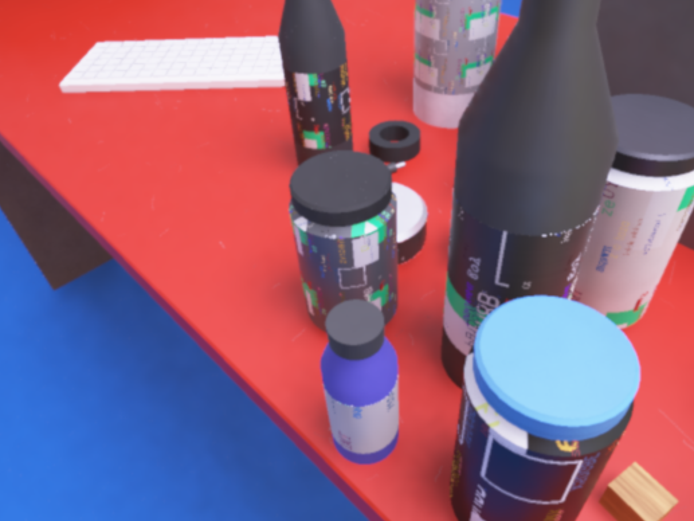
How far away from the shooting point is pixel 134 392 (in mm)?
1247

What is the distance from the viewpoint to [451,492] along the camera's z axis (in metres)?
0.314

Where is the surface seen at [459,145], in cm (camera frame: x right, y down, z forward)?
(5.5, -5.6, 27.3)

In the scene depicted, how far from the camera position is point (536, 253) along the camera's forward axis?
27.6 cm

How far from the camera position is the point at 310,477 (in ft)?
3.526

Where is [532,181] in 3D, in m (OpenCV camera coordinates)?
(0.083, -0.035, 0.248)

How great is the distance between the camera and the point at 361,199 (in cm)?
33.9

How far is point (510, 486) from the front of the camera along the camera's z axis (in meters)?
0.243

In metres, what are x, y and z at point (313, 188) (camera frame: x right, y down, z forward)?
(-0.021, -0.045, 0.351)

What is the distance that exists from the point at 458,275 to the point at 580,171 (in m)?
0.098

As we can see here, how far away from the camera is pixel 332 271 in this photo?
1.204ft

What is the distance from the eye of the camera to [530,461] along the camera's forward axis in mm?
222

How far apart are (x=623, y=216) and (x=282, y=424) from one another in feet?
0.856

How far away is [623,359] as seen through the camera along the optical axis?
221 millimetres
